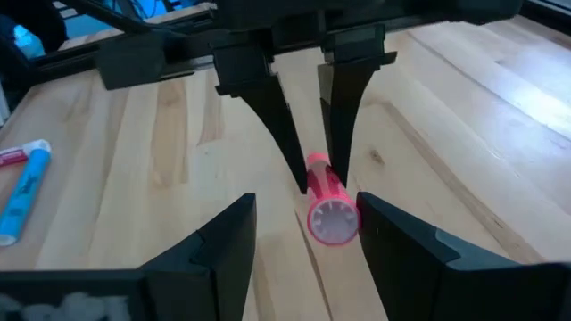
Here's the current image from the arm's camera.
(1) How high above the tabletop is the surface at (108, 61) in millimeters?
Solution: approx. 151 millimetres
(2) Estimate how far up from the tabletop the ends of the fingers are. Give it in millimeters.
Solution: approx. 105 millimetres
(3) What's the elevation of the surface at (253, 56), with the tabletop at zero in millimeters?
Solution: approx. 138 millimetres
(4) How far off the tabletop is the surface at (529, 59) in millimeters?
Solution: approx. 0 millimetres
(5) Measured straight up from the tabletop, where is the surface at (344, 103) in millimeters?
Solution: approx. 109 millimetres
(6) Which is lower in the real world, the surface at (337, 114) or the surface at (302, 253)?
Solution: the surface at (302, 253)
